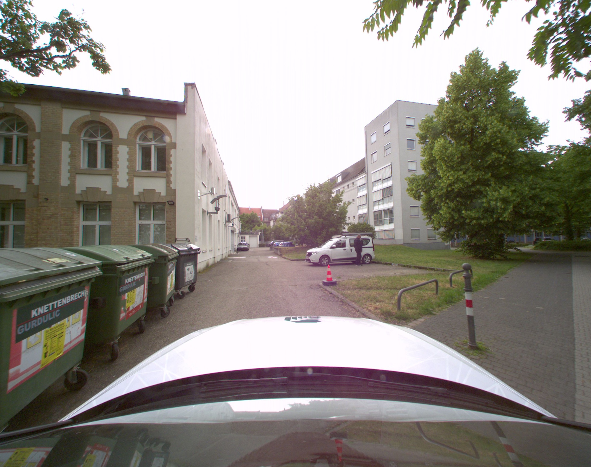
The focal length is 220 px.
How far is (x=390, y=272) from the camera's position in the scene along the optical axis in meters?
9.51

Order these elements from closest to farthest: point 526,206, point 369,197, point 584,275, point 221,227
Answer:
point 584,275
point 526,206
point 221,227
point 369,197

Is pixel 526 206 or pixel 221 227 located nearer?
pixel 526 206

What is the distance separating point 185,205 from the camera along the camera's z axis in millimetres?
10066

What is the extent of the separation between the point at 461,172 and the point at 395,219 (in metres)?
20.6

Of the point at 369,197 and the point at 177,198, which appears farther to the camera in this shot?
the point at 369,197

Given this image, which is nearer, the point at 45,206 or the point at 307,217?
the point at 45,206

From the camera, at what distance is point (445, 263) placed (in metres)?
12.0

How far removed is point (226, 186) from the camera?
23.1 metres

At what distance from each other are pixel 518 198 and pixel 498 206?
1.18m

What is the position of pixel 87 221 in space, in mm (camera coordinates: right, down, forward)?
(-9538, -467, 9944)

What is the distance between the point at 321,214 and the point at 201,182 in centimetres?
1480

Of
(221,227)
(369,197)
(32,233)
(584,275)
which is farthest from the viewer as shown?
(369,197)

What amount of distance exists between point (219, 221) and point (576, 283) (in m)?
18.8

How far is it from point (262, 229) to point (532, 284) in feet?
241

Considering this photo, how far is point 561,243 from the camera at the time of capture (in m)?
21.4

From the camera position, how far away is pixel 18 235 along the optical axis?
9143 mm

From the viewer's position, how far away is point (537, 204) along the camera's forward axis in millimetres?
11865

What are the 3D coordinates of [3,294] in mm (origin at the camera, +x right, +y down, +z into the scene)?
(-1965, 405, 1470)

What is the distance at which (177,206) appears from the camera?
9.98 meters

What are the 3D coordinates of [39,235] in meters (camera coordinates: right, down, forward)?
(-10.53, 0.13, 8.96)

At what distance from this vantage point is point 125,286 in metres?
3.01

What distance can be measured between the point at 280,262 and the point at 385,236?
20.8 m
